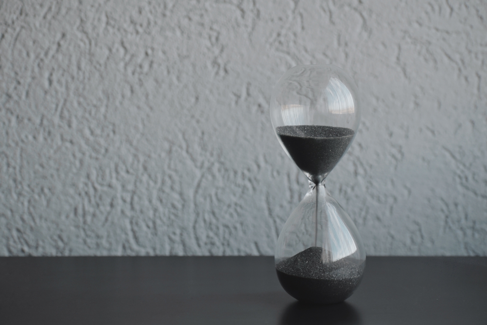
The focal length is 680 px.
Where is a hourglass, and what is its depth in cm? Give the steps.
Location: (317, 152)
Opposite edges: (313, 65), (321, 302)
Size in pixels = √((321 − 313)² + (302 − 65)²) = 237 px
Physical size ≈ 15.2 cm
Depth = focal length × physical size ÷ size in pixels = 680 × 15.2 ÷ 237 = 43.6 cm
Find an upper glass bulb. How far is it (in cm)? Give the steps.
Location: (315, 117)
Opposite edges: (314, 65), (317, 183)
Size in pixels = √((317 − 314)² + (183 − 65)²) = 118 px
Physical size ≈ 7.4 cm
Depth = focal length × physical size ÷ size in pixels = 680 × 7.4 ÷ 118 = 42.6 cm
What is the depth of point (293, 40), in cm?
57.8
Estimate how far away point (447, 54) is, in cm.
57.8
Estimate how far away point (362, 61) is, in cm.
57.8
